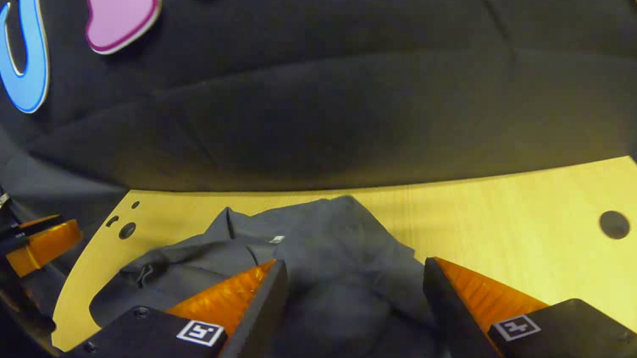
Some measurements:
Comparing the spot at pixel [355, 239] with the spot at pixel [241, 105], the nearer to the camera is the spot at pixel [241, 105].
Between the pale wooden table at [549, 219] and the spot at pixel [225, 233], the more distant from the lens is the spot at pixel [225, 233].
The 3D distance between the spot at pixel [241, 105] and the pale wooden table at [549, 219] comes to 38.9 cm.
